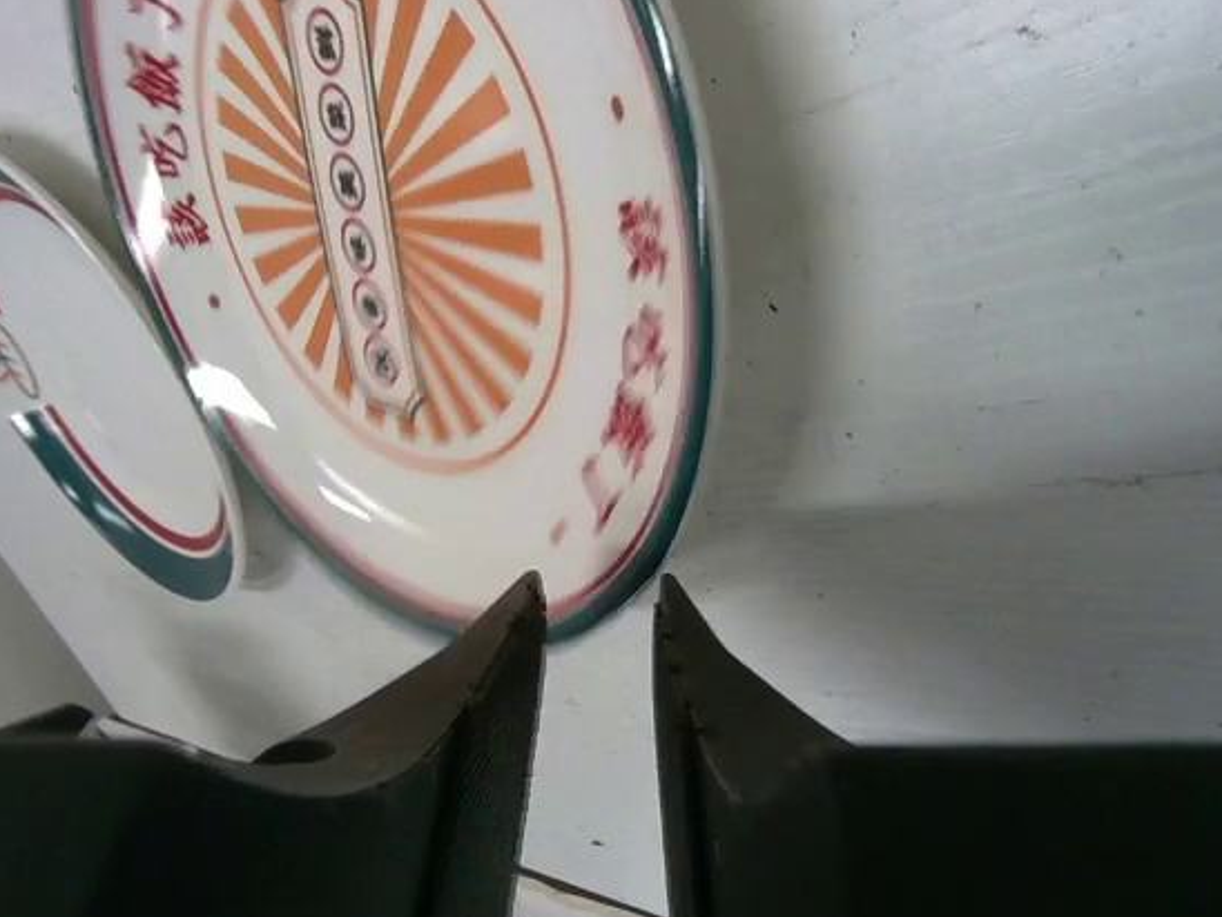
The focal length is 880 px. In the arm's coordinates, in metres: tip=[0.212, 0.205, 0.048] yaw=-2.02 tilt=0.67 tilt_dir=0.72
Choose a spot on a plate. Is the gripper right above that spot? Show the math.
Plate: at (52, 329)
Going straight down, the gripper lands at: (678, 526)
Error right in the picture ≈ -0.280 m
Error up in the picture ≈ -0.041 m, after correcting for the viewing angle (in raw pixels, the point is above the landing spot)
Picture right, in the arm's axes = (cos(yaw), sin(yaw)) = (cos(-2.02), sin(-2.02)) = (-0.434, -0.901)
Picture up, in the arm's axes = (-sin(yaw), cos(yaw)) = (0.901, -0.434)
Move = error right × picture right + error up × picture up = -0.280 × (-0.434, -0.901) + (-0.041) × (0.901, -0.434) = (0.085, 0.270) m
Target = tip + move = (0.212, 0.205) + (0.085, 0.270) = (0.297, 0.475) m
Length of the move = √(0.085² + 0.270²) = 0.283 m
Lined up (within 0.02 m)? 0.283 ≥ 0.02, so no
